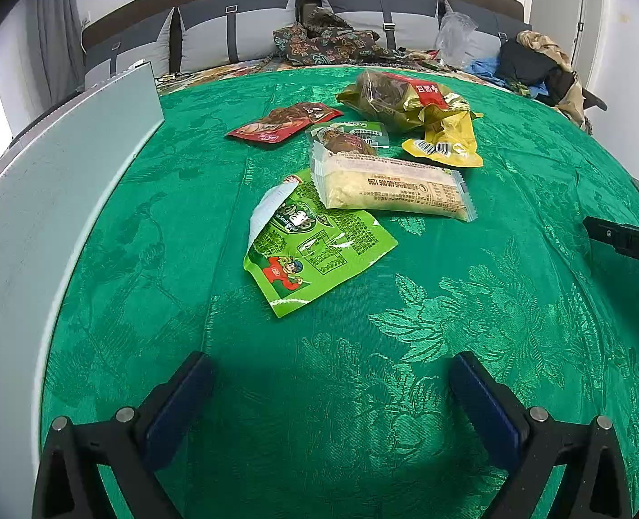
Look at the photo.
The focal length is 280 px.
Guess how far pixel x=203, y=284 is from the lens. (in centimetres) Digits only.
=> 13.6
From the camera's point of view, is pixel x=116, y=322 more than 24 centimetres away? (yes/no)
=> No
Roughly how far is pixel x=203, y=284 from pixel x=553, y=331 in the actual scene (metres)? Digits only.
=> 0.192
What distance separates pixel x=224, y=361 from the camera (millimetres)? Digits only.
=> 110
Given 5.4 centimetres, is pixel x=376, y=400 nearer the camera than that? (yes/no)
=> No
